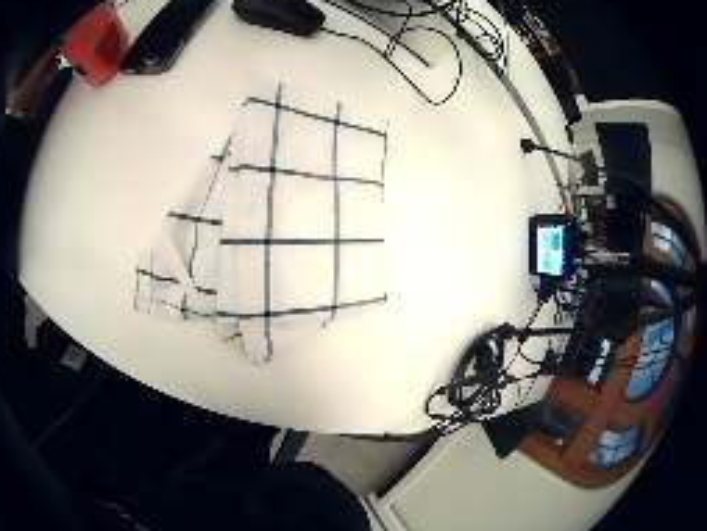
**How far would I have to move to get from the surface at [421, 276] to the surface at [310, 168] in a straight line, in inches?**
7.3 in

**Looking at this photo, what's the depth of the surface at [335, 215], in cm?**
17.7 cm

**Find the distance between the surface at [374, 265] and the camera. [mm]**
200 mm

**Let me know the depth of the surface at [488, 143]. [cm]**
31.0 cm

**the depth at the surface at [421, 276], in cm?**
26.3 cm

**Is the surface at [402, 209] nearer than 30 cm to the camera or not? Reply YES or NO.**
YES

